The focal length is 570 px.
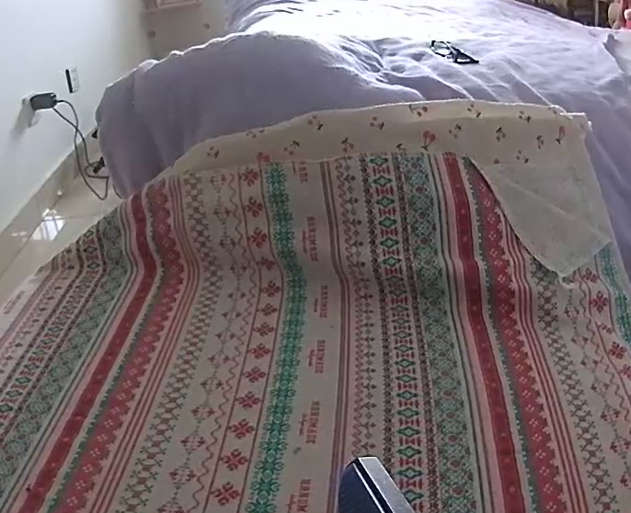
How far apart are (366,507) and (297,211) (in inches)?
15.81

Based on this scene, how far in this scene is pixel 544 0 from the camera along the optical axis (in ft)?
9.18

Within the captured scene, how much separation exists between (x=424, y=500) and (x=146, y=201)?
370 millimetres

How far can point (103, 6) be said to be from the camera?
213.7cm

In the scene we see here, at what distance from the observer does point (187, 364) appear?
433 mm

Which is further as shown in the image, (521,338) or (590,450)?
(521,338)

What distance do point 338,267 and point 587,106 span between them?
354 mm

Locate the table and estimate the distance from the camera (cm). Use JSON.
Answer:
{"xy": [301, 407], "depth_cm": 39.3}

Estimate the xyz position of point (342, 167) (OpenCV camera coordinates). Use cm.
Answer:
(2.5, -7.5, 48.0)

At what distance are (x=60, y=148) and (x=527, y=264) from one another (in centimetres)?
154.1

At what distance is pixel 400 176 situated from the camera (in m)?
0.48

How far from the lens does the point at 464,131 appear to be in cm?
49.8

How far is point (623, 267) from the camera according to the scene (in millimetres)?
484

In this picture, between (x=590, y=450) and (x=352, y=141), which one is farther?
(x=352, y=141)

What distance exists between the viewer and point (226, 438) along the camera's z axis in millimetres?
366

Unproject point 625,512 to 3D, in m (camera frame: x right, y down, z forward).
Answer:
(0.213, 0.152, 0.304)

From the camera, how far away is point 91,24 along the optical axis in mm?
1980

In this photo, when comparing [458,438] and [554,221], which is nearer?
[458,438]
